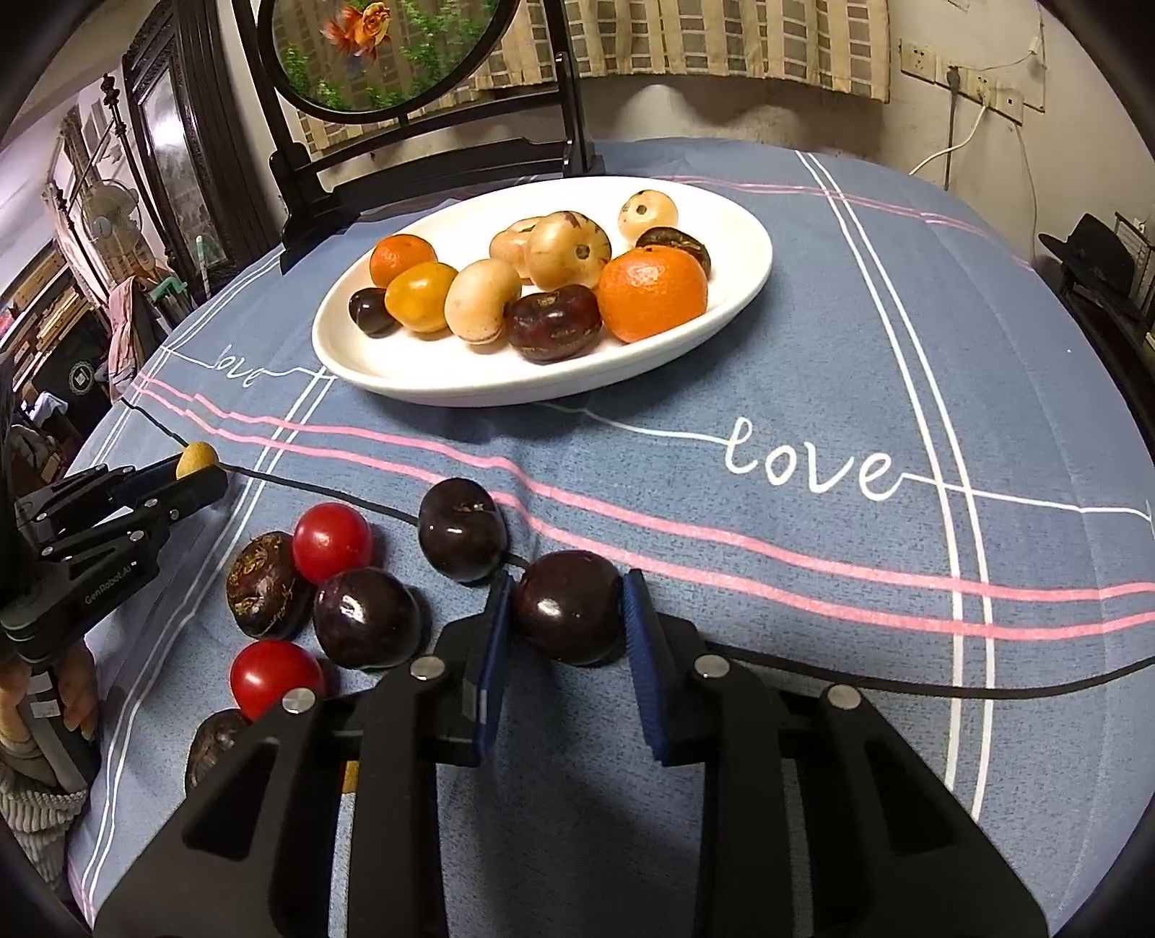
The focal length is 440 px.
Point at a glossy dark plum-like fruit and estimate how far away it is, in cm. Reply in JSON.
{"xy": [567, 600], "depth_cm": 10.7}
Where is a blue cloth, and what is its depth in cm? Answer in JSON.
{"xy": [904, 421], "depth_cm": 13.6}
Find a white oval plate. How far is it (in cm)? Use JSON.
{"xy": [403, 366], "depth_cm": 20.6}
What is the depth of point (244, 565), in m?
0.131
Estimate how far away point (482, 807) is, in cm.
9.1
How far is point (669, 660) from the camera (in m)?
0.081
